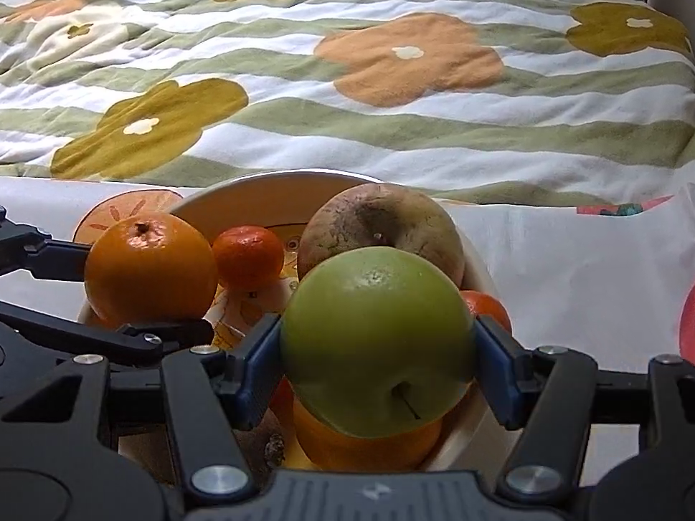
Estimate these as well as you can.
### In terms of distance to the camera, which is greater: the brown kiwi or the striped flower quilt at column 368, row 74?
the striped flower quilt

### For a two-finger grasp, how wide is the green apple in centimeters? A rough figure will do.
approximately 5cm

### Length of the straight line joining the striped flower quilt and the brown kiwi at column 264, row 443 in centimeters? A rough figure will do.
approximately 64cm

